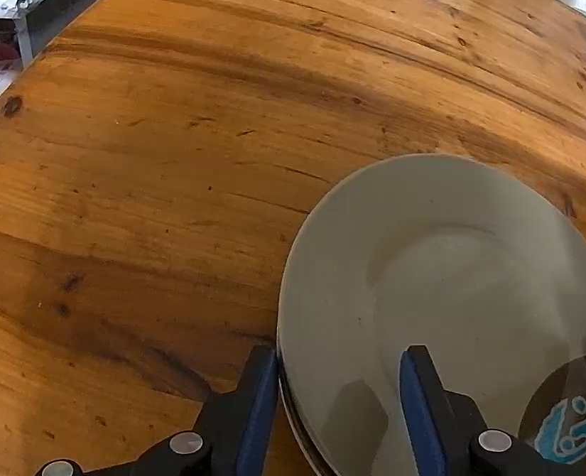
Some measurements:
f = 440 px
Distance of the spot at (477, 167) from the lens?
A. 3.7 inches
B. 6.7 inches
B. 6.7 inches
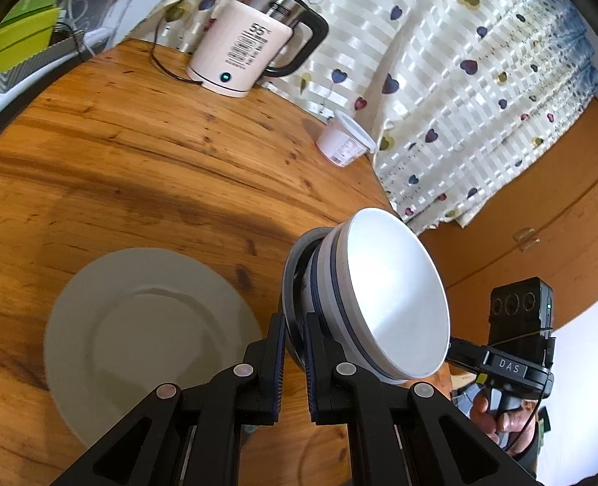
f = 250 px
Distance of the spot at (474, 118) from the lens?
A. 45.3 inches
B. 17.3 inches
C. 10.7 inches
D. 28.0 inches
D. 28.0 inches
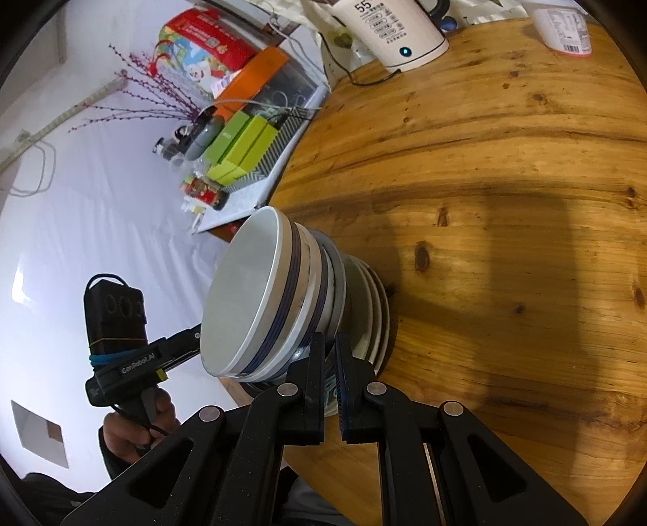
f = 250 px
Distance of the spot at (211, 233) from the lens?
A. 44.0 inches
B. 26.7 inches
A. 44.0 inches
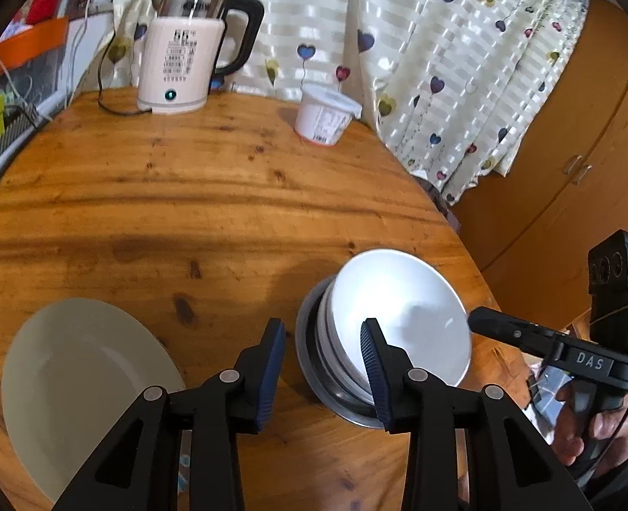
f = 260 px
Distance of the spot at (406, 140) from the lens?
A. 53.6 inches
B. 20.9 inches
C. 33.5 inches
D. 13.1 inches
C. 33.5 inches
